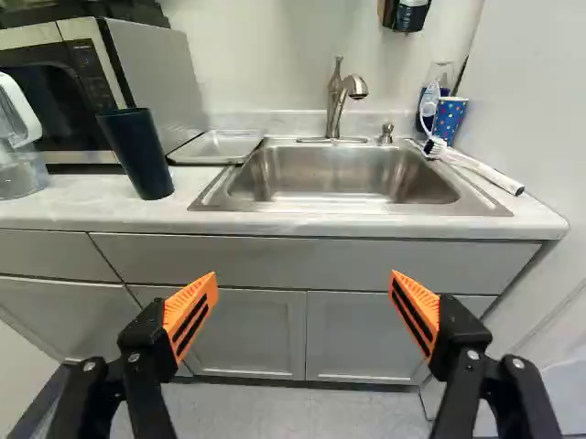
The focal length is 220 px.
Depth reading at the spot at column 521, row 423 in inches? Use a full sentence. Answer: The spot at column 521, row 423 is at a depth of 3.1 inches.
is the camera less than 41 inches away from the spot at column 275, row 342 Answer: Yep.
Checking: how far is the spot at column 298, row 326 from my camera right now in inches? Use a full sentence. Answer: The spot at column 298, row 326 sits 23.6 inches from the camera.
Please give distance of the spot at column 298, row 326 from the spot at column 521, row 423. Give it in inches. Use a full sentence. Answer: The distance of the spot at column 298, row 326 from the spot at column 521, row 423 is about 22.3 inches.
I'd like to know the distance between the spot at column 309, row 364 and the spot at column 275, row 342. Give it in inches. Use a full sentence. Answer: Between the spot at column 309, row 364 and the spot at column 275, row 342, the distance is 7.4 inches.
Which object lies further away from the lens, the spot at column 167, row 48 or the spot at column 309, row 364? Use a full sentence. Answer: In this photo, of the spot at column 167, row 48 and the spot at column 309, row 364, the more distant one is the spot at column 309, row 364.
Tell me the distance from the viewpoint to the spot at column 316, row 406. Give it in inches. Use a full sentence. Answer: The spot at column 316, row 406 sits 32.3 inches from the camera.
